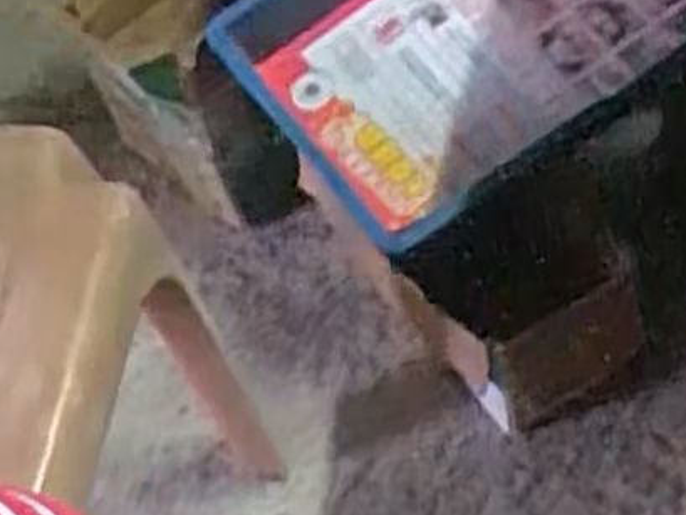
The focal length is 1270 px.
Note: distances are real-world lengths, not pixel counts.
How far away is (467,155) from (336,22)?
176 mm

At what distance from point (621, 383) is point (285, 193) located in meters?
0.35

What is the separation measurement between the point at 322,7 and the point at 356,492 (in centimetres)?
41.5

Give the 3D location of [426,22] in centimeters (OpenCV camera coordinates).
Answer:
(7.1, -20.0, 106.9)

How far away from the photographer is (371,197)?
3.463ft

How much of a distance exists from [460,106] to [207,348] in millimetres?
364

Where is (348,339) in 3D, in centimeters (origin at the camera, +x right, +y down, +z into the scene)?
(0.5, 7.4, 115.7)

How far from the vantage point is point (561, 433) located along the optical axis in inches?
40.87

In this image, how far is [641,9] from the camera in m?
1.05

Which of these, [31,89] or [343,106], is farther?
[31,89]

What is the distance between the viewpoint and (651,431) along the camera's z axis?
102.8 cm

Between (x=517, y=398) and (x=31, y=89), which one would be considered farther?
(x=31, y=89)

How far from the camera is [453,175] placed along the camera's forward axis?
1.05 meters

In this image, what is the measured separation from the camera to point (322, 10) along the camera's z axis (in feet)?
3.65

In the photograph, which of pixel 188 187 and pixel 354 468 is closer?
pixel 354 468

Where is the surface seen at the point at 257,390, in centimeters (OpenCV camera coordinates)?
(-7.9, 12.4, 121.0)

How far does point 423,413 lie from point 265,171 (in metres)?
0.25

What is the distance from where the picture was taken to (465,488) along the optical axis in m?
1.02

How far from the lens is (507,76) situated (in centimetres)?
103.6

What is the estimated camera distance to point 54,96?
1.28 m

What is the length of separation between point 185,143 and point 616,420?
1.463 ft
